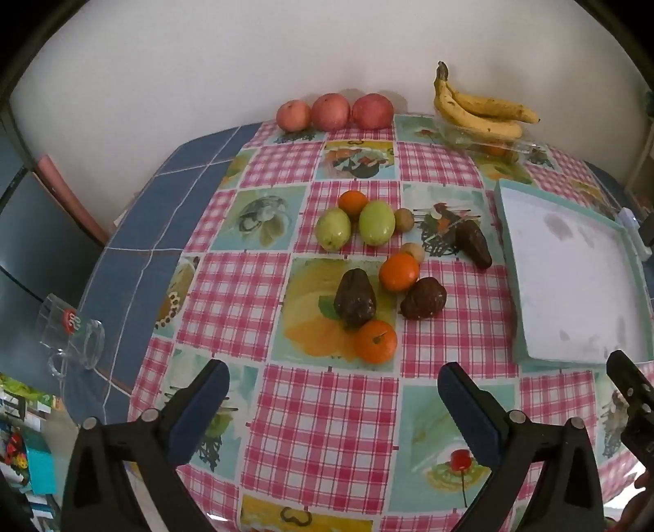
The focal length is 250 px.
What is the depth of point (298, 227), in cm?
30.6
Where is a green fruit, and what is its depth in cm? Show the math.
Location: (375, 220)
Opposite edges: (359, 223), (395, 223)
Size in pixels = 395 − 359 = 36 px
Real size ≈ 3.8 cm
Distance = focal length × real size / size in pixels = 250 × 3.8 / 36 = 26.4 cm
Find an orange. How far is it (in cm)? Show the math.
Location: (375, 340)
Opposite edges: (353, 341), (397, 341)
Size in pixels = 397 − 353 = 44 px
Real size ≈ 3.6 cm
Distance = focal length × real size / size in pixels = 250 × 3.6 / 44 = 20.5 cm
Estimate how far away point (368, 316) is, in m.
0.21
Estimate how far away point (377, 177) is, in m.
0.33
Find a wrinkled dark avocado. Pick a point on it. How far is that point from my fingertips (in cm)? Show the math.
Where the fingertips would meet: at (330, 353), depth ≈ 13.1 cm
Wrinkled dark avocado: at (355, 302), depth ≈ 21.5 cm
Ahead = object depth − fingertip depth = 21.5 − 13.1 = 8.4 cm
Right of the fingertips ≈ 2.1 cm
Down from the fingertips ≈ -2.2 cm
Straight-line distance = √(ahead² + right² + down²) = √(8.4² + 2.1² + (-2.2)²) = 8.9 cm
